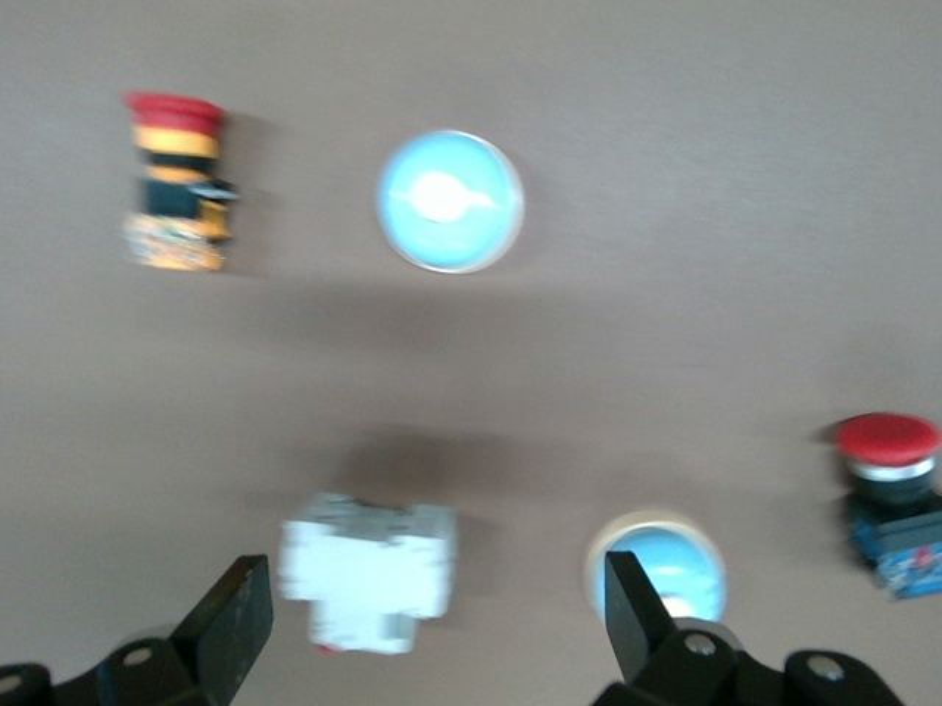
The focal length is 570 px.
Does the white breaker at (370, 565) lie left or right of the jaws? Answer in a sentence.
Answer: In the photo, the white breaker at (370, 565) is found to the left of the gripper.
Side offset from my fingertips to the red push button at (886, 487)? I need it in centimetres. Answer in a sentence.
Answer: The left/right displacement of the red push button at (886, 487) relative to the tool tip is 19.4 centimetres to the right.
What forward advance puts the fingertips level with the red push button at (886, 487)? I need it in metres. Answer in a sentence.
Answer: In the gripper's forward direction, the gap from the tips to the red push button at (886, 487) measures 0.083 metres.
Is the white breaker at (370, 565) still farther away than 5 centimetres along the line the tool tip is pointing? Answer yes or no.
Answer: yes
